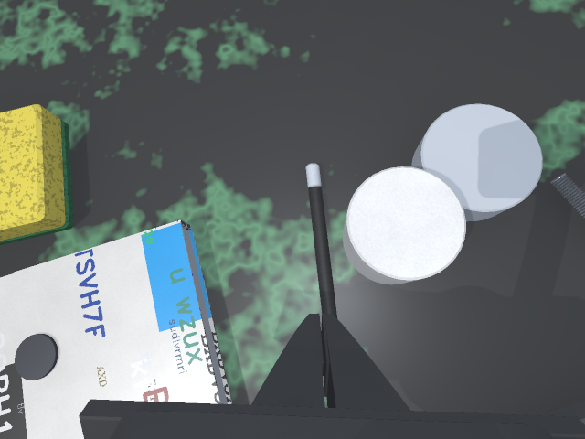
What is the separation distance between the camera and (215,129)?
0.689ft

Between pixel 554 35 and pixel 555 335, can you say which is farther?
pixel 554 35

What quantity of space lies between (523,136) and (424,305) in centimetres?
9.4

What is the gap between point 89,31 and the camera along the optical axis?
0.235 meters

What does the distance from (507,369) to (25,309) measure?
0.239m

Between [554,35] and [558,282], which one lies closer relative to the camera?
[558,282]

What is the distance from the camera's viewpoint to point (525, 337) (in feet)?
0.554

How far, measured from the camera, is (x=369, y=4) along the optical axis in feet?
0.720

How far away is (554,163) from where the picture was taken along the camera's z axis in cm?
18.6

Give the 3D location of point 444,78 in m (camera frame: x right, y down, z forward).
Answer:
(0.088, -0.082, 0.203)

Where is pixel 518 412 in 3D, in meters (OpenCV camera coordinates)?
(0.104, 0.089, 0.162)

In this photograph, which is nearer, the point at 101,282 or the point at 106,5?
the point at 101,282

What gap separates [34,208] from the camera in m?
0.182

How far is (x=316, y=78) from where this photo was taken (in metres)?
0.211

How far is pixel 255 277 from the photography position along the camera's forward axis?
0.188m

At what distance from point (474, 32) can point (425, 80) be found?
4.3cm

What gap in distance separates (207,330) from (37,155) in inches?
5.16
